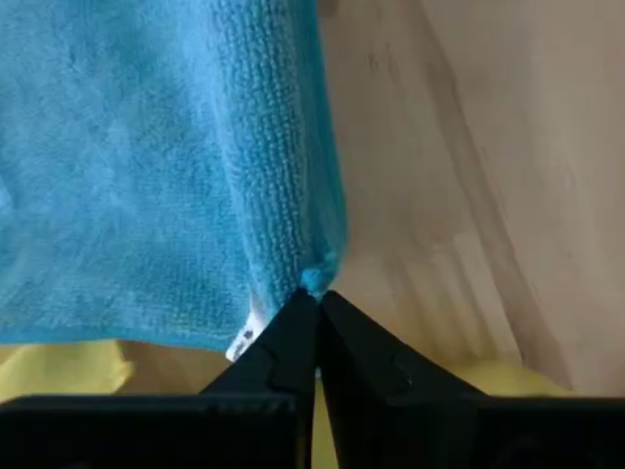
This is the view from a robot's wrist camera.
Given point (x=534, y=237) and point (x=4, y=57), return the one farther from the camera. point (x=534, y=237)
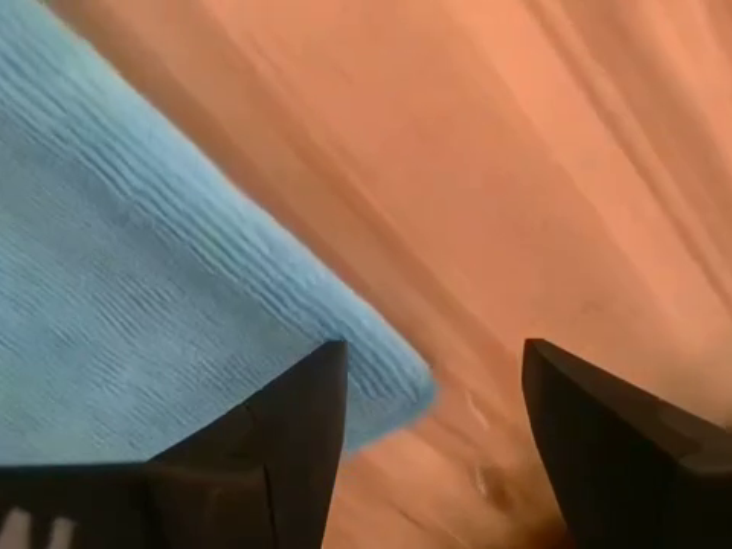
Given point (x=185, y=514) and point (x=404, y=150), return the one farther from the camera. point (x=404, y=150)
